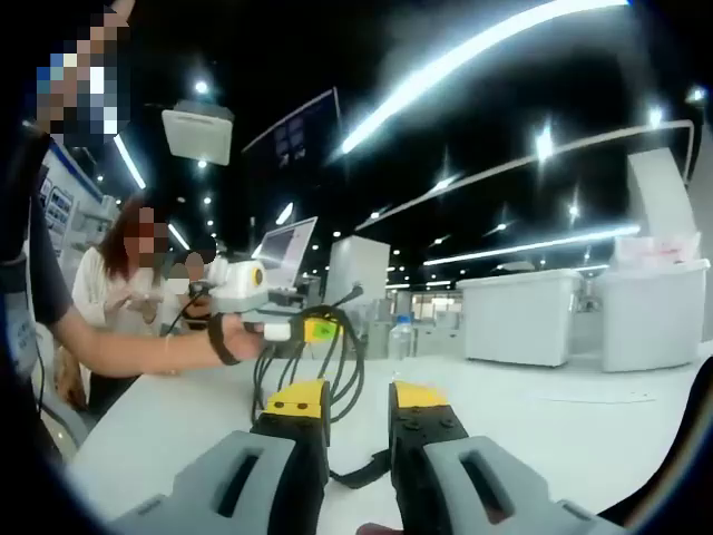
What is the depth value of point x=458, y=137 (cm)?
241.8 cm.
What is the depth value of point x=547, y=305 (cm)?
50.9 cm.
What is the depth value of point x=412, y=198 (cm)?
381.4 cm.
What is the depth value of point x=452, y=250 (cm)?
491.3 cm.
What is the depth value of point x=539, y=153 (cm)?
195.8 cm.
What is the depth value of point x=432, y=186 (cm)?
345.8 cm.
